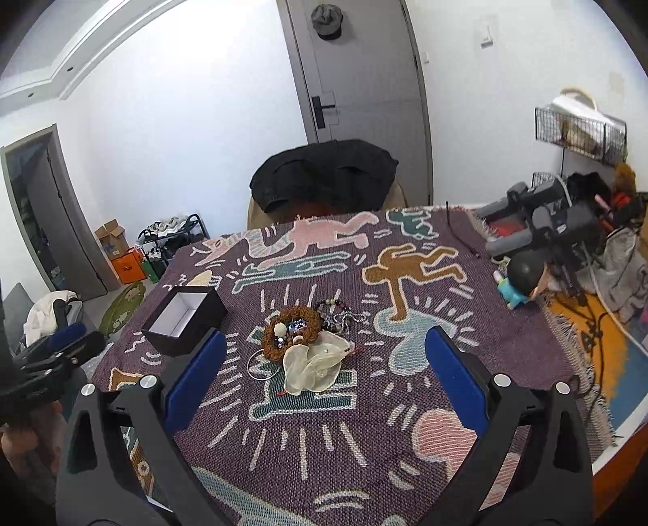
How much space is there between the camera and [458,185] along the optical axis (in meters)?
1.334

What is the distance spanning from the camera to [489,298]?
1.045ft

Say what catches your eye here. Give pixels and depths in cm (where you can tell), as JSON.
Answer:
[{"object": "small figurine", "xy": [521, 279], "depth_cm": 25.6}, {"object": "cream pouch", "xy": [314, 364], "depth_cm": 26.8}, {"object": "thin ring", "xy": [259, 366]}, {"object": "bracelet", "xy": [292, 332]}, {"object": "box", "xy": [184, 320]}, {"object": "black jacket", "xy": [324, 174], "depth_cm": 76.8}]

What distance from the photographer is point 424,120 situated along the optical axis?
1.509 metres

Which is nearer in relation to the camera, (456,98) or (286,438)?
(286,438)

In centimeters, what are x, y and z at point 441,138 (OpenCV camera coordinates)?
(77.7, -80.8, 139.0)

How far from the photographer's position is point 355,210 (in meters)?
0.745

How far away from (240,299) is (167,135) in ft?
6.164

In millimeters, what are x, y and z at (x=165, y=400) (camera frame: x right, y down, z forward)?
(-53, 47, 60)

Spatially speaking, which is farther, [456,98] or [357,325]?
[456,98]

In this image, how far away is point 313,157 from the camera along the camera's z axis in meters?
0.776

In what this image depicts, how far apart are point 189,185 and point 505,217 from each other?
207.9 cm

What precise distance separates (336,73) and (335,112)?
293 mm

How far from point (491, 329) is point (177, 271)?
2.233 ft

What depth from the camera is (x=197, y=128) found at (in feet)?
4.990

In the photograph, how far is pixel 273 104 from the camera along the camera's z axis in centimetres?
147.0

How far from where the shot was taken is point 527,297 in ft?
0.866

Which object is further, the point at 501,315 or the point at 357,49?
the point at 357,49
